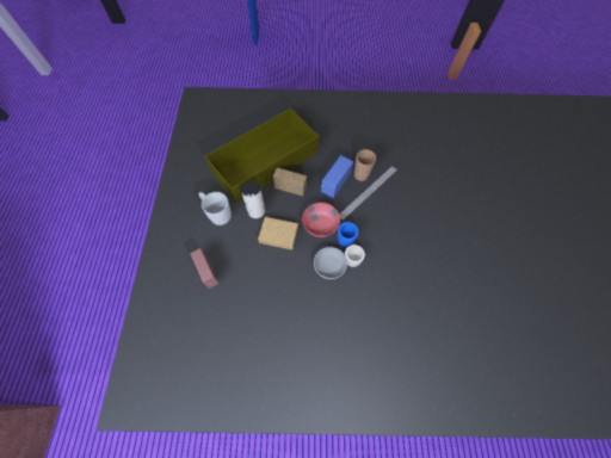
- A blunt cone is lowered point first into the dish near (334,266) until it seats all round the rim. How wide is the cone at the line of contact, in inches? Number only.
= 3.5
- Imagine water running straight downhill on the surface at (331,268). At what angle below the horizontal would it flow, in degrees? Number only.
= 1
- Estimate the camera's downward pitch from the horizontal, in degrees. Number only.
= 64
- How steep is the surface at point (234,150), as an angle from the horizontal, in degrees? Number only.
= 89
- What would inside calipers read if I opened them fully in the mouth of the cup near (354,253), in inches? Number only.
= 1.8
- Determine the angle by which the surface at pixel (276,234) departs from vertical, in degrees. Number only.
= 90
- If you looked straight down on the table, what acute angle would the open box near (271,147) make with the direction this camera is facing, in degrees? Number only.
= 51
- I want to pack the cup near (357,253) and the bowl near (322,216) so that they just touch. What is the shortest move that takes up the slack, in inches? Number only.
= 2.4
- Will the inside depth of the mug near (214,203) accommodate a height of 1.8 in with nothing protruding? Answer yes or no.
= yes
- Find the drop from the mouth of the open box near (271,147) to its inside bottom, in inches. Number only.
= 3.2
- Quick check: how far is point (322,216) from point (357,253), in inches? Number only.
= 6.2
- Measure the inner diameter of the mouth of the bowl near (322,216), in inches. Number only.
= 4.3
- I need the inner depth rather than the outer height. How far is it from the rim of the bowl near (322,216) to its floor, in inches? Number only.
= 1.4
